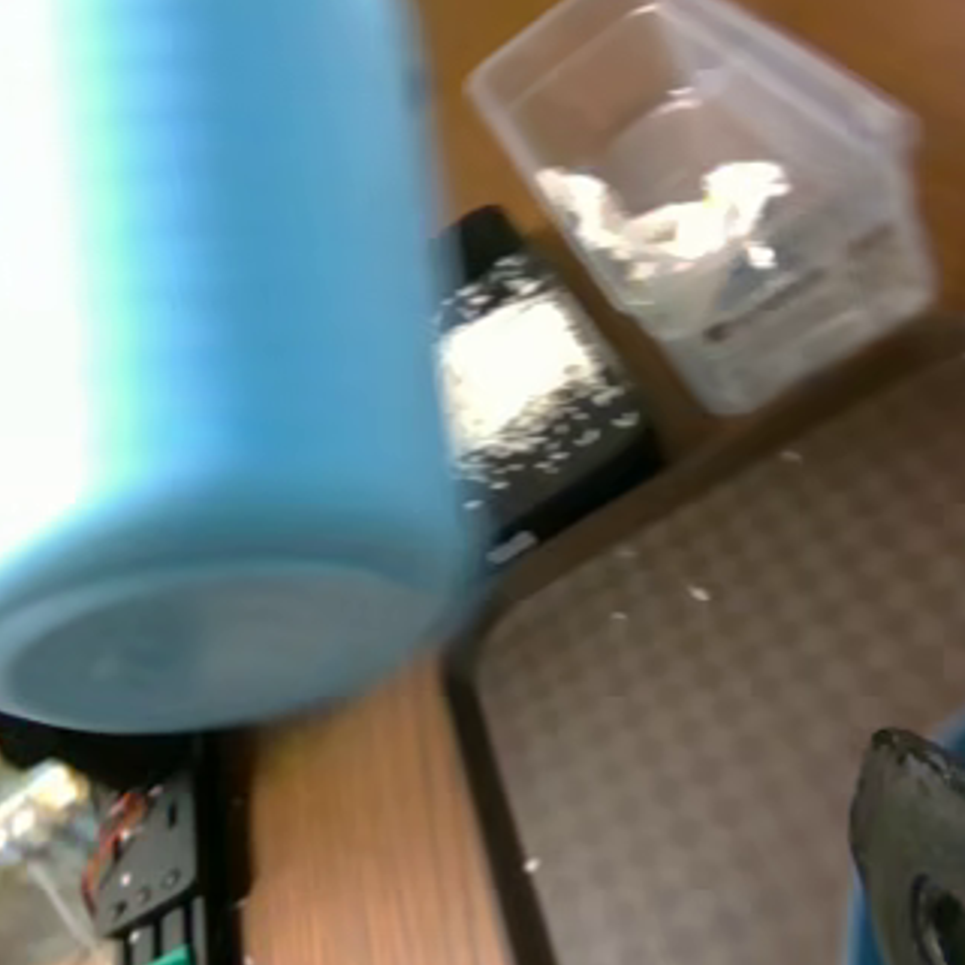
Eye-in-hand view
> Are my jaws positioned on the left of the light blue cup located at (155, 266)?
no
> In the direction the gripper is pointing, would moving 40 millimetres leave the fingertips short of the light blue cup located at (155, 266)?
no
